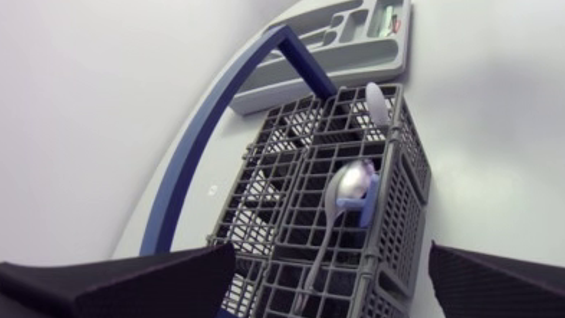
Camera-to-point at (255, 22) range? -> Approx. 106.0 centimetres.
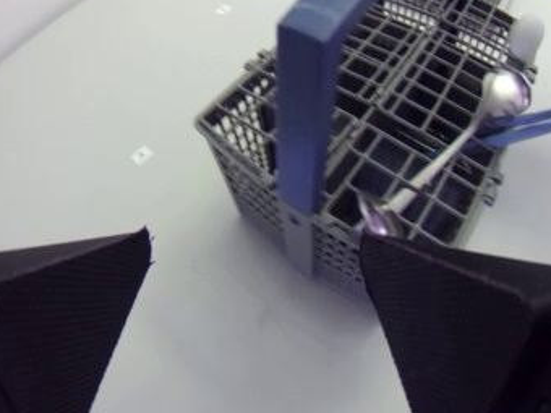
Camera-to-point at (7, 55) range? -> Approx. 45.4 centimetres.
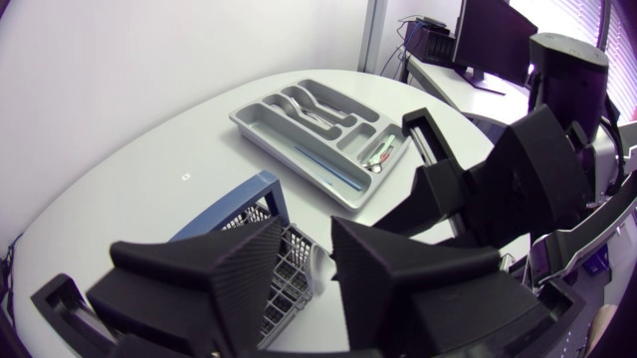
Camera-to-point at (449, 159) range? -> Approx. 11.1 centimetres.
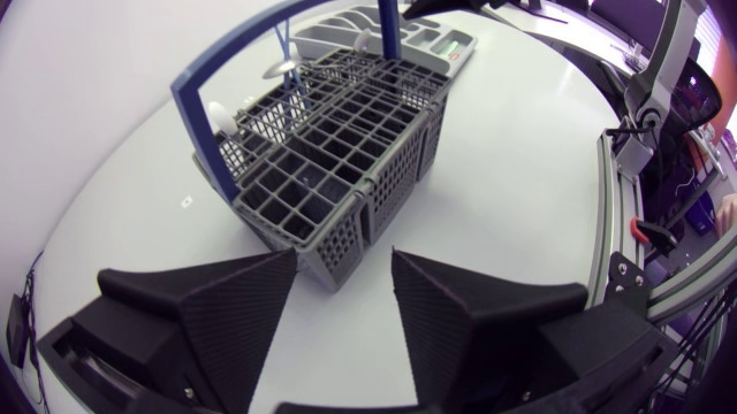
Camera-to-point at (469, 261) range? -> Approx. 24.6 centimetres.
